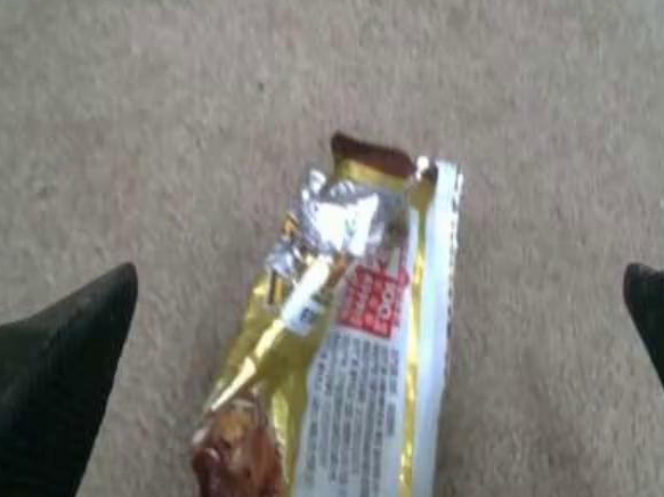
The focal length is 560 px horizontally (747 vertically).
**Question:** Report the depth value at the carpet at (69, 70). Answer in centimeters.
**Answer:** 16.2 cm

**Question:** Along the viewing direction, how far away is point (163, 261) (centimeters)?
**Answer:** 14.9 cm

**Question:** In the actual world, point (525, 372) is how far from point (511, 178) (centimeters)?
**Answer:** 5.2 cm

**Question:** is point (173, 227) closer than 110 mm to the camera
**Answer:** no

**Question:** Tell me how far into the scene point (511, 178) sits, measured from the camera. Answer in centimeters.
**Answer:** 19.0 cm

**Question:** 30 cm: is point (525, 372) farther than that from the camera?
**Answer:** no

